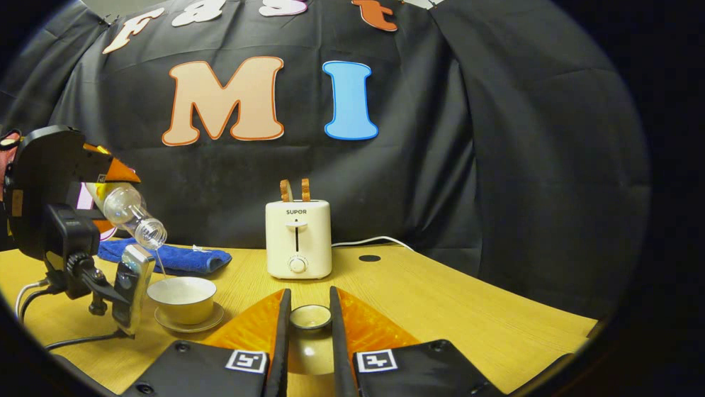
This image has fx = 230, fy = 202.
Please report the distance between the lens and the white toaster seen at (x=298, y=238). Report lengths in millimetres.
417 mm
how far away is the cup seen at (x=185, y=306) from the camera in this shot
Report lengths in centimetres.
17.4 cm
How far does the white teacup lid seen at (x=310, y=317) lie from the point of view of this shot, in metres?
0.118 m
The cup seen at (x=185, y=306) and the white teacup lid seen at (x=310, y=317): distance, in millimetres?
174 mm
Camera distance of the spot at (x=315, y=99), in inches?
26.0 in
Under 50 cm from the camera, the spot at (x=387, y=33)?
no
